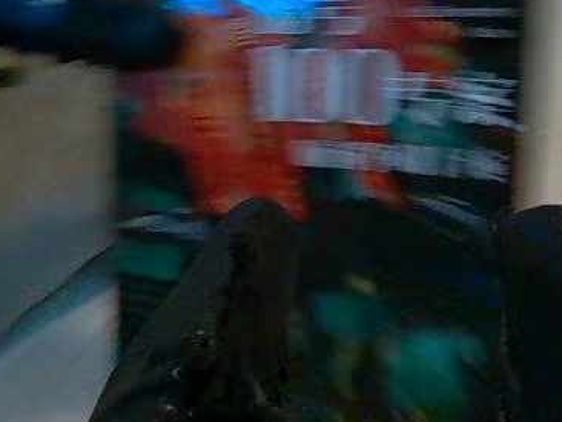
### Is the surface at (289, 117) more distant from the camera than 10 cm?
yep

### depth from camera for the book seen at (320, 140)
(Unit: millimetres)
approx. 213 mm

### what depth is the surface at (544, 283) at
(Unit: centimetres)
approx. 7.8 cm

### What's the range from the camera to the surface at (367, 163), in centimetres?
approx. 20.7 cm

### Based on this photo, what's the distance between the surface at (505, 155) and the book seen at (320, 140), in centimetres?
approx. 6.3 cm

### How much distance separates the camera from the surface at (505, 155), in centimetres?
approx. 18.8 cm

